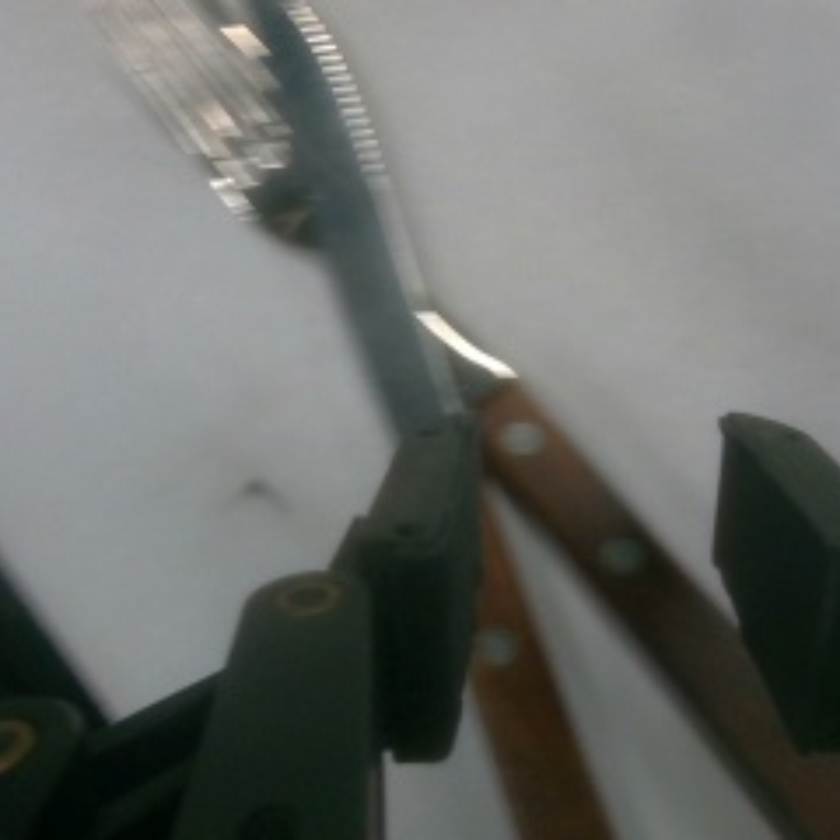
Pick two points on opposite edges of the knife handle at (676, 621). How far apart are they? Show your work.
Physical span ≈ 1.4 cm
Edge pixels: (645, 650), (705, 596)
Span in the image = √((705 - 645)² + (650 - 596)²) = 81 px
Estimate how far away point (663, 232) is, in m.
0.151
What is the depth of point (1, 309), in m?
0.151
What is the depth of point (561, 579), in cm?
14.0
